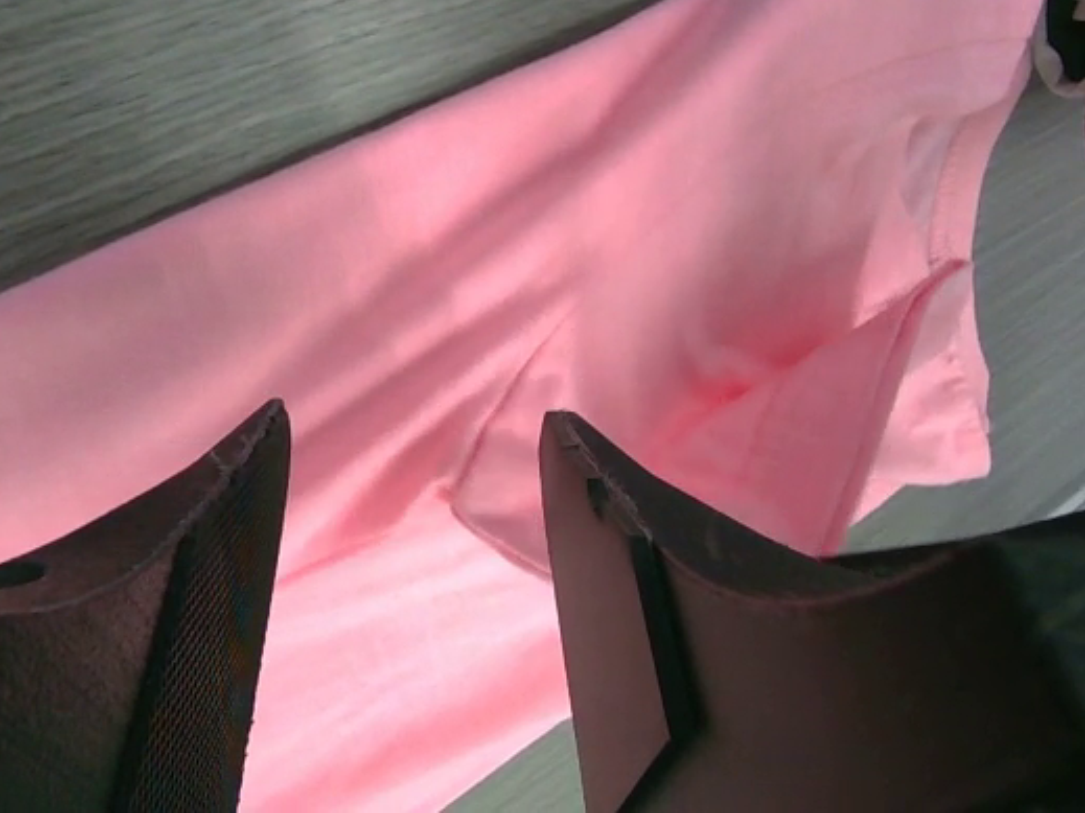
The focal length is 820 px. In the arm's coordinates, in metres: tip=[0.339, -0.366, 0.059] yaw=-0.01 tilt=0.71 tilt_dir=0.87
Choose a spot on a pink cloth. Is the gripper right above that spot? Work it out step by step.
Pink cloth: pixel (647, 228)
Spot straight below the gripper: (332, 342)
Error right in the picture ≈ 0.087 m
Error up in the picture ≈ 0.016 m
Picture right, in the arm's axes = (cos(yaw), sin(yaw)) = (cos(-0.01), sin(-0.01)) = (1.000, -0.010)
Picture up, in the arm's axes = (-sin(yaw), cos(yaw)) = (0.010, 1.000)
Move = error right * picture right + error up * picture up = 0.087 * (1.000, -0.010) + 0.016 * (0.010, 1.000) = (0.087, 0.015) m
Target = tip + move = (0.339, -0.366) + (0.087, 0.015) = (0.426, -0.351) m
Length of the move = sqrt(0.087^2 + 0.015^2) = 0.088 m
Lined up (within 0.02 m)? 0.088 >= 0.02, so no
